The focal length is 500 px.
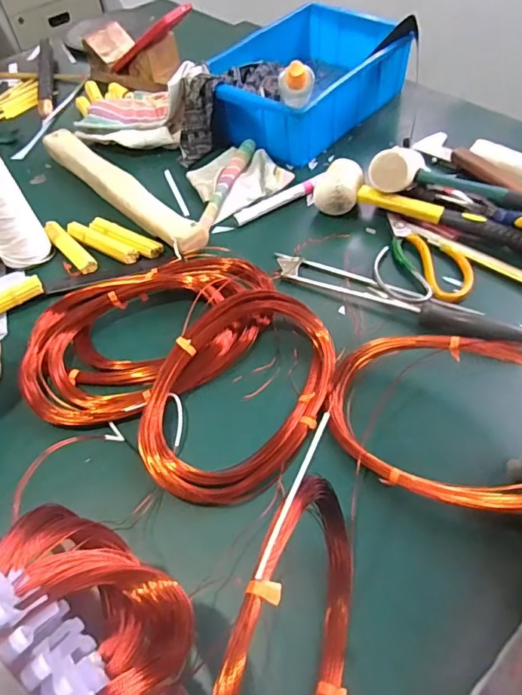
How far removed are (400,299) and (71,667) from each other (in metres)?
0.412

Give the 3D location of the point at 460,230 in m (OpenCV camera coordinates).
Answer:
(0.221, -0.130, 0.552)

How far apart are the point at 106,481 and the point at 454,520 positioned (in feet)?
0.936

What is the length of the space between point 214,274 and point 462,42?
1263 mm

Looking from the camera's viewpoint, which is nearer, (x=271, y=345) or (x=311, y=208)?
(x=271, y=345)

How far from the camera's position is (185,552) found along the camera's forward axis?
38.4cm

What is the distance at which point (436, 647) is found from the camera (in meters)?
0.331

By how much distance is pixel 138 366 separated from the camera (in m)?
0.503

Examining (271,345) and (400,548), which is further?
(271,345)

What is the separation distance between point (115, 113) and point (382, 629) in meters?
0.752

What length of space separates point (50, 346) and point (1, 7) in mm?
2274

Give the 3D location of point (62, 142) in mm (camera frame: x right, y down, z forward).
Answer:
(-280, -290, 703)

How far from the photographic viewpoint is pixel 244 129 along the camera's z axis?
0.683 m

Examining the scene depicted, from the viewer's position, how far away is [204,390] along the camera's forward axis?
0.467 metres

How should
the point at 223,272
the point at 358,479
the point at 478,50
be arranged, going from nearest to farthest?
the point at 358,479, the point at 223,272, the point at 478,50

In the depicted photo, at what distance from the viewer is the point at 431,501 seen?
38.0 centimetres

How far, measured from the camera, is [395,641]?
33.2 cm

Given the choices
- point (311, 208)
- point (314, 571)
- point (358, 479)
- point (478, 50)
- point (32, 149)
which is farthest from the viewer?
point (478, 50)

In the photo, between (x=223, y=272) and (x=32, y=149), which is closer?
(x=223, y=272)

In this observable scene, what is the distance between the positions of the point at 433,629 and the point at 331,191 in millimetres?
441

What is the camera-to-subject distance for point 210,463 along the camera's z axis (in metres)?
0.416

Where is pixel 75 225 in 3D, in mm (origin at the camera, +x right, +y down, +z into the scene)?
(-226, -148, 604)

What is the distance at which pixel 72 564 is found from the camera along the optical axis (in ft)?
0.950
